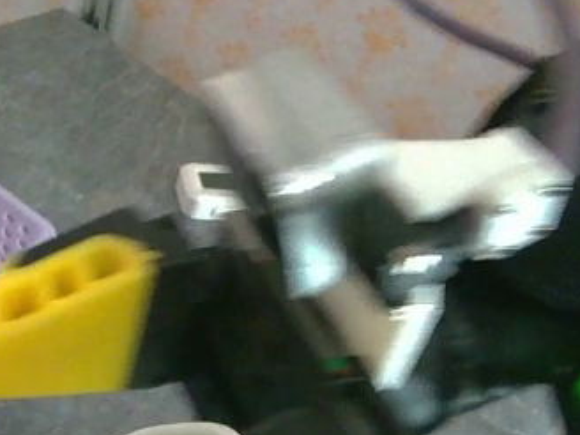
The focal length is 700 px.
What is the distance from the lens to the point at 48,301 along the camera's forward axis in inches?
7.15

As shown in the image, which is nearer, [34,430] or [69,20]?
[34,430]

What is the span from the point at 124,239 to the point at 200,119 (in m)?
0.589

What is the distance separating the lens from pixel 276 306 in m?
0.181

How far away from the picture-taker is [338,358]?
172mm

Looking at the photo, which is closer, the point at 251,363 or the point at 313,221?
the point at 313,221

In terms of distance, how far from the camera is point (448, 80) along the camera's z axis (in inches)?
27.40

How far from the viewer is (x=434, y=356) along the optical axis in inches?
7.96

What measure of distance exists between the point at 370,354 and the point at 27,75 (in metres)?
0.645

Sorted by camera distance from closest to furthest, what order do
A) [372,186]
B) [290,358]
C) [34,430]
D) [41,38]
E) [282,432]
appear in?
[372,186] → [282,432] → [290,358] → [34,430] → [41,38]

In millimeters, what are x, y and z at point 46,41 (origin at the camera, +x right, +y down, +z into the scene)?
(-272, -196, 770)

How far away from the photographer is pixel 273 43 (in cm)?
78.3

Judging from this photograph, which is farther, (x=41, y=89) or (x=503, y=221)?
(x=41, y=89)

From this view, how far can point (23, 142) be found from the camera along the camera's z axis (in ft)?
2.103

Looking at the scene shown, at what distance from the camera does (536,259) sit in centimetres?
20.0

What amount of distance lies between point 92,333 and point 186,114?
59.6cm

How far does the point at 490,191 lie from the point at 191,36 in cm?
74.7

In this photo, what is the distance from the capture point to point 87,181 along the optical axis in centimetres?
63.4

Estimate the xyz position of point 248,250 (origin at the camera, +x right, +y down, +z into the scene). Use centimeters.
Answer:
(-1.2, 0.9, 19.6)

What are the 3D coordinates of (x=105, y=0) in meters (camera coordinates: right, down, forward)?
(-0.228, -0.266, 0.855)

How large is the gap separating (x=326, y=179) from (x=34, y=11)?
77.0 centimetres

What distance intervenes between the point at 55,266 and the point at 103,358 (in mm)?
32

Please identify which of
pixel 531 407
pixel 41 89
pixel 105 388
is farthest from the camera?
pixel 41 89
